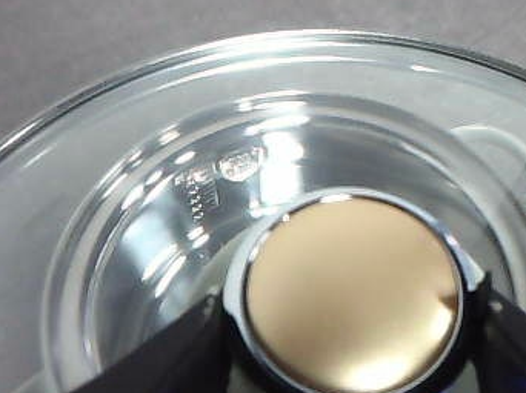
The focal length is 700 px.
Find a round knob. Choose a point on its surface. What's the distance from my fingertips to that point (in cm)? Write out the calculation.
Where the fingertips would meet: at (350, 308), depth ≈ 13.3 cm
Round knob: at (351, 286), depth ≈ 11.6 cm
Ahead = object depth - fingertip depth = 11.6 - 13.3 = -1.7 cm
Right of the fingertips ≈ 0.0 cm
Down from the fingertips ≈ -0.7 cm
Distance = √(ahead² + right² + down²) = √((-1.7)² + 0.0² + (-0.7)²) = 1.8 cm
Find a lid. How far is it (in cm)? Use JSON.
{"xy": [303, 201], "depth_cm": 12.8}
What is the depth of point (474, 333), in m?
0.120
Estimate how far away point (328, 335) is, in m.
0.111
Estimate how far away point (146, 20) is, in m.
0.634
